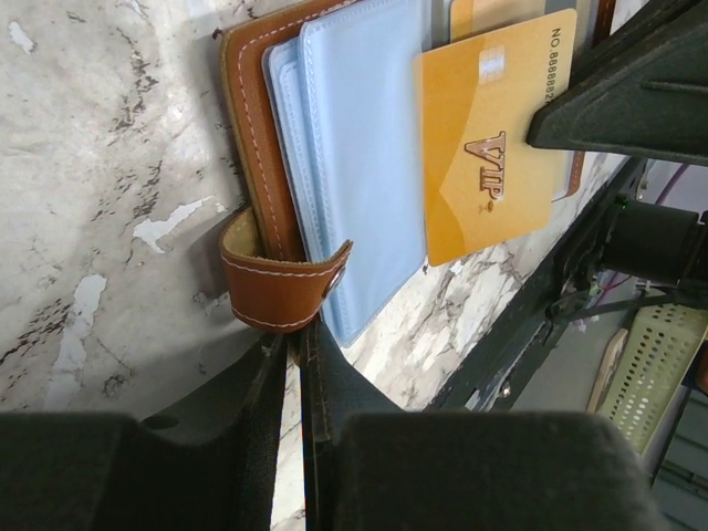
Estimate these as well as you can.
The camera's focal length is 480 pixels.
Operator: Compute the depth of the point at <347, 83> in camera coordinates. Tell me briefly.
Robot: The depth is 12.2 cm.
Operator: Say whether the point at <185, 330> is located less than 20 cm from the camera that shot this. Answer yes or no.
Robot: Yes.
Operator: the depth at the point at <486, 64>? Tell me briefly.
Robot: 15.6 cm.
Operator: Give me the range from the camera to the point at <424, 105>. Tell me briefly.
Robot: Around 15.5 cm.
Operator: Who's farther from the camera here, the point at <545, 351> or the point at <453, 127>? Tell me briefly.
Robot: My answer is the point at <545, 351>.
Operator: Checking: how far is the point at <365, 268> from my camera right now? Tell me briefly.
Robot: Looks like 15.1 cm.
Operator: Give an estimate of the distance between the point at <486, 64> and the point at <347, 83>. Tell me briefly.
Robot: Close to 5.8 cm.
